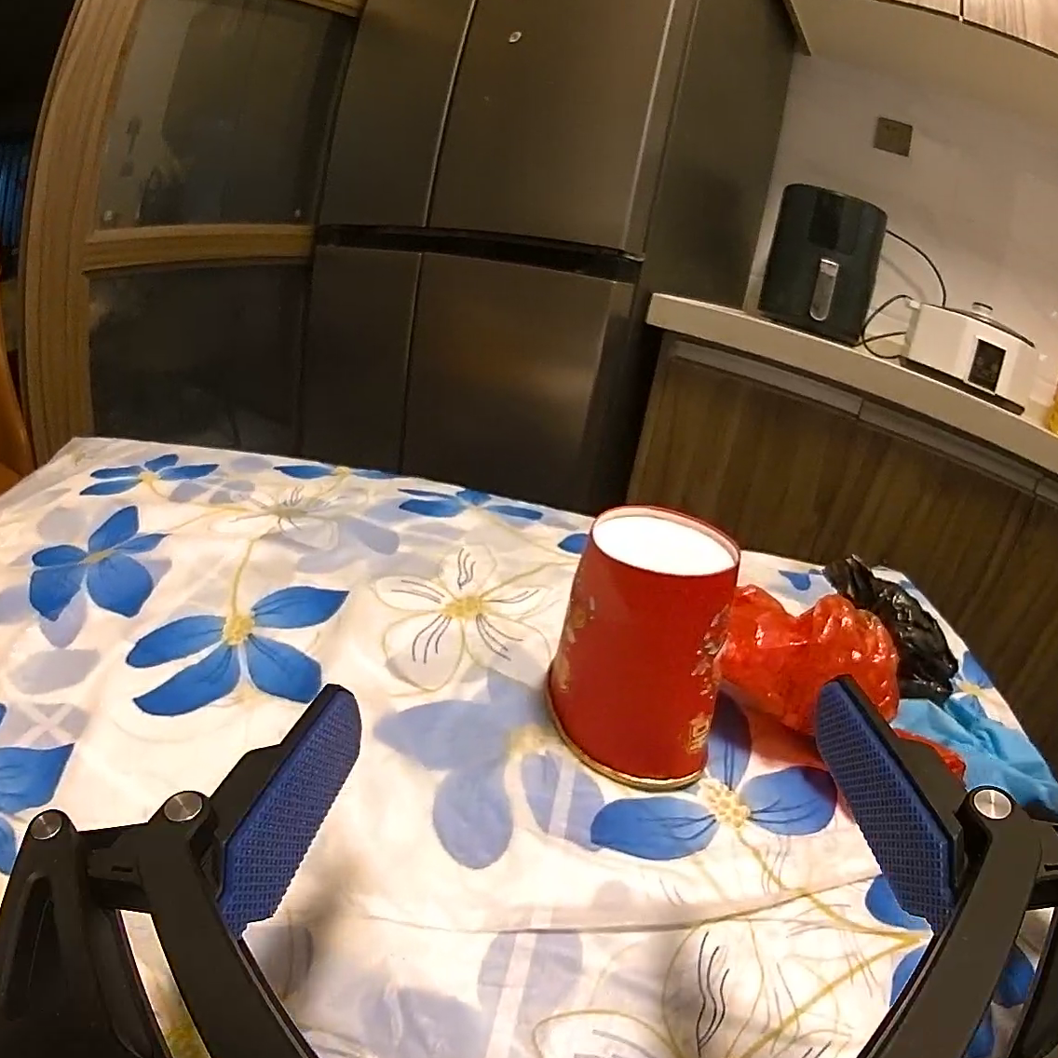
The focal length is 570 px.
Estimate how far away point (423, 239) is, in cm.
81.8
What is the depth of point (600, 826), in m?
0.17
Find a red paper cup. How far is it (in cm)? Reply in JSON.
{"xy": [633, 677], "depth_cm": 18.3}
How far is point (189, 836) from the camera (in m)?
0.06
